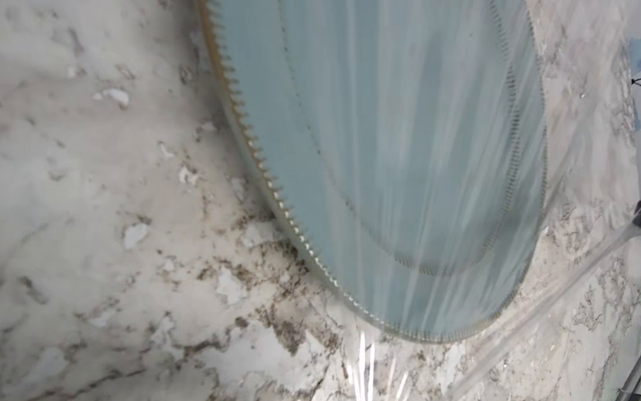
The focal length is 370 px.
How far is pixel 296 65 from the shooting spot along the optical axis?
13.1cm

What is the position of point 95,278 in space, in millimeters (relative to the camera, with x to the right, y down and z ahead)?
(-55, 19, 96)

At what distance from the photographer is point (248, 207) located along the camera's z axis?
12.4cm

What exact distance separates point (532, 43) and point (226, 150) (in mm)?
212

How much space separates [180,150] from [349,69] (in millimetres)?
66

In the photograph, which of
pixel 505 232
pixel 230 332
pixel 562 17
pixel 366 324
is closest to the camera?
pixel 230 332

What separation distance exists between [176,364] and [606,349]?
17.78 inches

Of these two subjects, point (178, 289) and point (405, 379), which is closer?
point (178, 289)

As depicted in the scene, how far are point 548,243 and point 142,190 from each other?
0.30 metres

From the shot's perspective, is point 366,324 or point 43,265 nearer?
point 43,265

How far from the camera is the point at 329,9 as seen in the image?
13.8 centimetres

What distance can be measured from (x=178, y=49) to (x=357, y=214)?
74mm

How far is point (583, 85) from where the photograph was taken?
386 millimetres

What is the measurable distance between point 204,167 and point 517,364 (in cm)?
23.1

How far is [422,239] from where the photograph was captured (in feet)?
0.54

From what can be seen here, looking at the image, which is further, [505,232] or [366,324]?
[505,232]

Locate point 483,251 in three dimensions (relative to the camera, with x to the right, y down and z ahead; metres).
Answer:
(0.086, 0.026, 0.188)

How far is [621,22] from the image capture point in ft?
1.75

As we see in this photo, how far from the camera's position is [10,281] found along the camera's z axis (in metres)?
0.09

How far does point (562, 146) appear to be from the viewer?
33.0 centimetres

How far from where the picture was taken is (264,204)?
0.13 meters

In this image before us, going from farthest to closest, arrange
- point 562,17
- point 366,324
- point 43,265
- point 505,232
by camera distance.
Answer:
point 562,17 > point 505,232 > point 366,324 > point 43,265

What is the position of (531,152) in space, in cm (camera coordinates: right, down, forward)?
(13.1, -2.7, 22.7)
